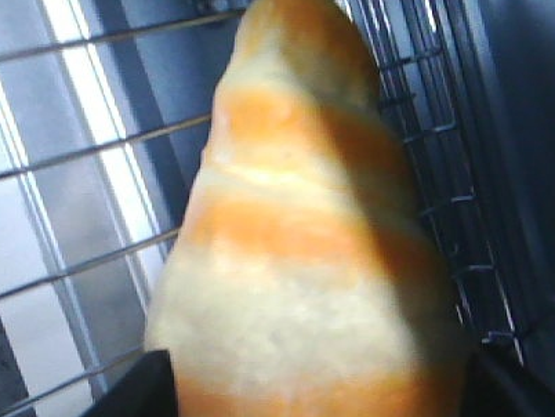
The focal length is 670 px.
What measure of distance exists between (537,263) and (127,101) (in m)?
0.17

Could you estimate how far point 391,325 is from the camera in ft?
0.38

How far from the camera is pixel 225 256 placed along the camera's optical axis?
12.5 cm

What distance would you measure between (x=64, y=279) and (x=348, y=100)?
105mm

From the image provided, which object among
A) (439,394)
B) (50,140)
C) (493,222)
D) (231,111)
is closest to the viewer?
(439,394)

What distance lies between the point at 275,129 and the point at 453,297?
4.9 cm

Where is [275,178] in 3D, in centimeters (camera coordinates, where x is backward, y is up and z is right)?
(-13.0, 0.6, 0.0)

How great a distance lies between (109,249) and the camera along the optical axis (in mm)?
208

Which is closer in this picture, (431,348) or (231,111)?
(431,348)

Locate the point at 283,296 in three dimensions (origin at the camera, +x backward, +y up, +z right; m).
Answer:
(-0.118, -0.015, 0.001)

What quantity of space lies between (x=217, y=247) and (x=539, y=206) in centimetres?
18.3

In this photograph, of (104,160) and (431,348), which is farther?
(104,160)

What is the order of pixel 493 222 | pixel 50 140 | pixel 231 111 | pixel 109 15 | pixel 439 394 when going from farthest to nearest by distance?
1. pixel 493 222
2. pixel 109 15
3. pixel 50 140
4. pixel 231 111
5. pixel 439 394

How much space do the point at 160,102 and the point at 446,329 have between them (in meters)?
0.14

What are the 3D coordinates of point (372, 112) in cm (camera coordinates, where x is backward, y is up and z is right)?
(-14.7, 2.1, 2.1)

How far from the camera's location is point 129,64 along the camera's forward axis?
0.724 feet

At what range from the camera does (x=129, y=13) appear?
0.23 metres

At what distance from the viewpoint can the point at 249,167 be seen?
0.436 feet

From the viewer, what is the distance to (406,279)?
12.3 centimetres

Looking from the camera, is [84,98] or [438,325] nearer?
[438,325]

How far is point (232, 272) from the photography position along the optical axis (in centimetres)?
12.3

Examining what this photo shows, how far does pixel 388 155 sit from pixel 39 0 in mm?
120

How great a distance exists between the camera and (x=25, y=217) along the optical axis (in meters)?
0.19
